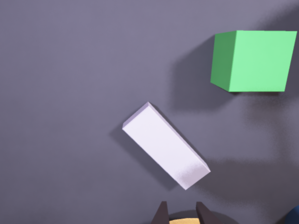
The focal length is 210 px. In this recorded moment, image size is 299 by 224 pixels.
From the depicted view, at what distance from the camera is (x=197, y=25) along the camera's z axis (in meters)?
0.21

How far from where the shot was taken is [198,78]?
22.7cm

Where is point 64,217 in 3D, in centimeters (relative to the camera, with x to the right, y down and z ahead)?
(-11.4, 14.2, 27.7)

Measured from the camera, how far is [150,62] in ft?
0.72

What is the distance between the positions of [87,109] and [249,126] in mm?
191

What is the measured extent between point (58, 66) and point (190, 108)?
0.495 ft

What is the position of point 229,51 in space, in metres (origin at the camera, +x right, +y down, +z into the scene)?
(0.070, -0.053, 0.181)

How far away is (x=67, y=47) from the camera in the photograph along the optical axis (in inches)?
8.31

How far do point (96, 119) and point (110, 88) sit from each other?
1.60 inches

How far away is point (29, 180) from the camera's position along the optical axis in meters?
0.26

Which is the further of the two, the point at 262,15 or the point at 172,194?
the point at 172,194

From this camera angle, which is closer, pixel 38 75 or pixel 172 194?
pixel 38 75

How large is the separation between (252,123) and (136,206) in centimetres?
18.3

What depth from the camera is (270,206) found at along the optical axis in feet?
0.94

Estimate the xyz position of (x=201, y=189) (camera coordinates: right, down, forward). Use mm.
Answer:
(69, 103, 273)

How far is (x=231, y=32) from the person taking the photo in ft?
0.58

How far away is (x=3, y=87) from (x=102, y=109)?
0.11 metres

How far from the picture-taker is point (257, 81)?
0.18m

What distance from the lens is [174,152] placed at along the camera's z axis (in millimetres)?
232

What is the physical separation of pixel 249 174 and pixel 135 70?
0.648 feet
